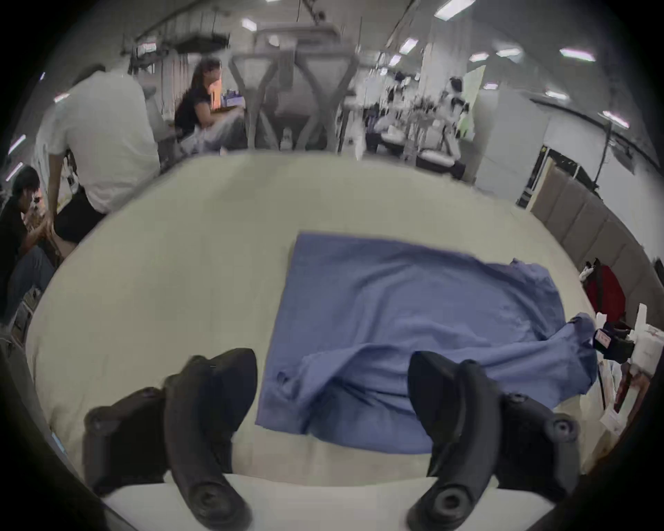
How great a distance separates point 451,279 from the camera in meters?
0.300

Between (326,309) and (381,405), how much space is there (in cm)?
13.2

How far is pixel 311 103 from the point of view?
2.160ft

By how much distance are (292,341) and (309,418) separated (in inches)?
3.43

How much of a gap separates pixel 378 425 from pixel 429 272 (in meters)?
0.243

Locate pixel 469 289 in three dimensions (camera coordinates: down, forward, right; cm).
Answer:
(4.1, 29.0, 23.9)

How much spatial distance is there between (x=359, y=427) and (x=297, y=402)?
2.61 inches

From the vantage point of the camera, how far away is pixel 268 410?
0.152 meters

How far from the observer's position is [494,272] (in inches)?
11.81

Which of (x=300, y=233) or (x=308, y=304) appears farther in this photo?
(x=300, y=233)

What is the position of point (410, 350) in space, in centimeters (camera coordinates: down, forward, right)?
(9.6, 20.0, 8.9)

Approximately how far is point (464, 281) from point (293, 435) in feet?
1.125

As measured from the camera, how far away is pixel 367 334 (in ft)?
0.743

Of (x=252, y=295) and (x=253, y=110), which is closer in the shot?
(x=252, y=295)

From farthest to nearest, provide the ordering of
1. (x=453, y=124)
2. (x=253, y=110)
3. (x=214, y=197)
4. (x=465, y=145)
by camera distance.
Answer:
(x=465, y=145), (x=453, y=124), (x=253, y=110), (x=214, y=197)

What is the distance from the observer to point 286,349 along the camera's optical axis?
0.202m

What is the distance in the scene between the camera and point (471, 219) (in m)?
0.500

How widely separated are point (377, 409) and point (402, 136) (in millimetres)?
3833

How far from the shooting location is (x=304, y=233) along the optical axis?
1.052 ft

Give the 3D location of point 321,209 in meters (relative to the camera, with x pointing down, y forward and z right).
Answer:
(-0.125, 0.423, -0.025)

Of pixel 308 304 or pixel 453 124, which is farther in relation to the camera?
pixel 453 124

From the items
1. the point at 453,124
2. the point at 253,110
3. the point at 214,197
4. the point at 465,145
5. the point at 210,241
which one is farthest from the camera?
the point at 465,145

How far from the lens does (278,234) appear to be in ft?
1.141
